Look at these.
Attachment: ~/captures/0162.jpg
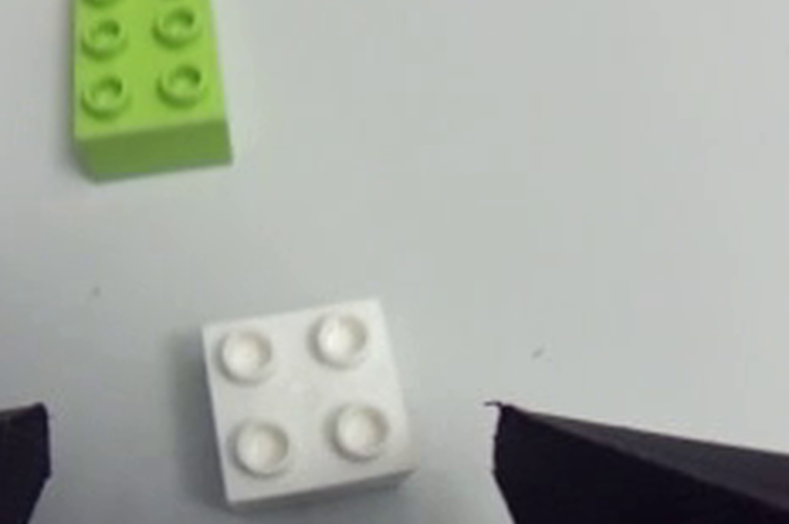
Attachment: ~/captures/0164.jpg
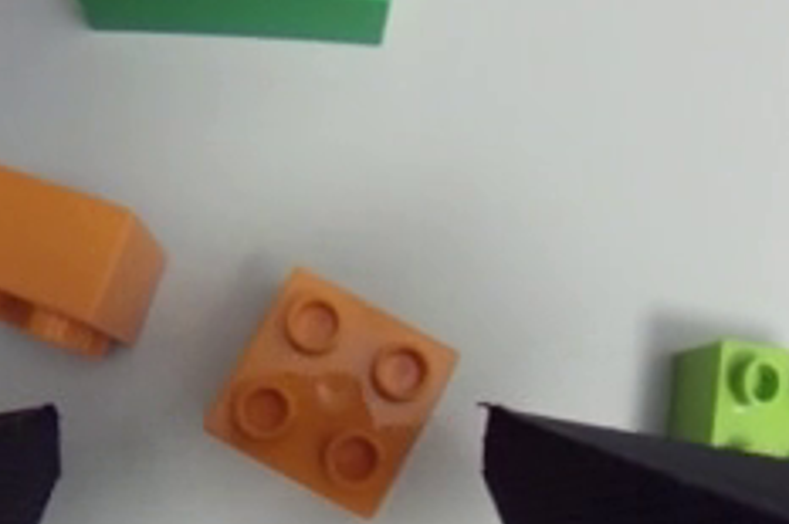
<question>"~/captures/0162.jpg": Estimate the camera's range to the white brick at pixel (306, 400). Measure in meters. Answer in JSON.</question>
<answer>{"estimate_m": 0.126}</answer>
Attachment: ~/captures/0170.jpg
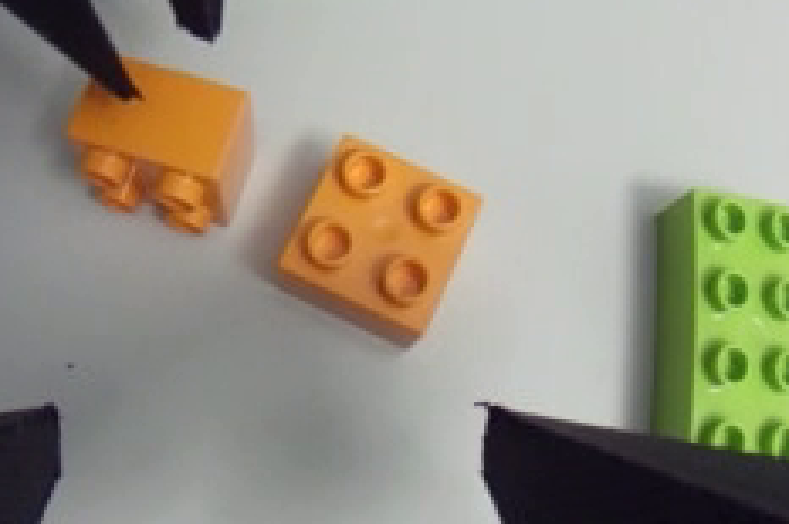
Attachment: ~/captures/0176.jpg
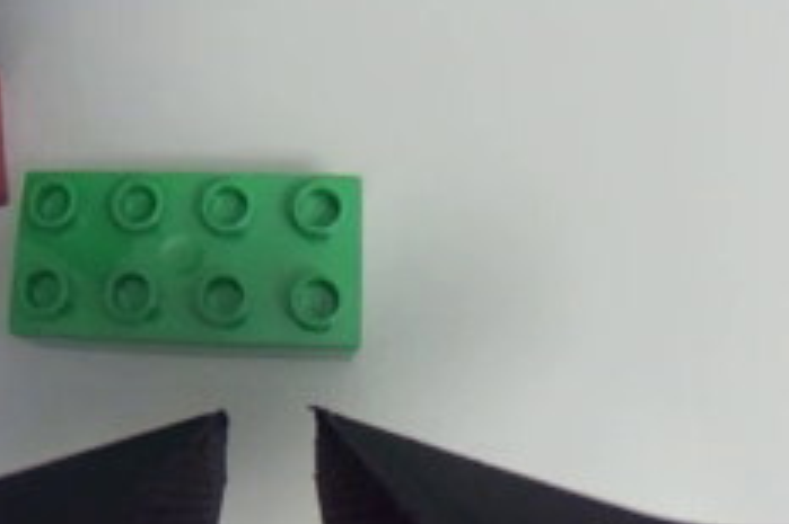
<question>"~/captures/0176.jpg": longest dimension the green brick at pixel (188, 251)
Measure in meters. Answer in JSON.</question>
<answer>{"estimate_m": 0.063}</answer>
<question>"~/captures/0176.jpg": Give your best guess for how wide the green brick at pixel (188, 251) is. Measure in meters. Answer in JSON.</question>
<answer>{"estimate_m": 0.031}</answer>
